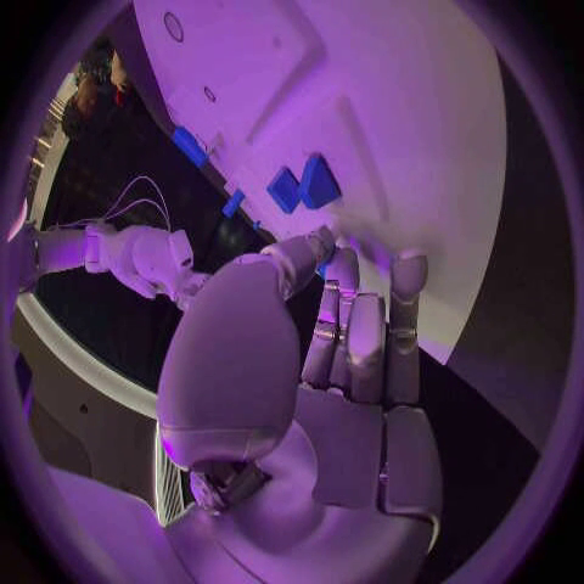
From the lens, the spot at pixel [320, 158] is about 6.9 cm away.
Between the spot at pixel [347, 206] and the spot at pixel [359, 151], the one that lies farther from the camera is the spot at pixel [347, 206].
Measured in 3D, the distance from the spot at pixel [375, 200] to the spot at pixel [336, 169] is 2.2 cm.
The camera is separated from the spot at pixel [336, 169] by 7.0 cm.
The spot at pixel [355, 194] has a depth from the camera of 7.3 cm.
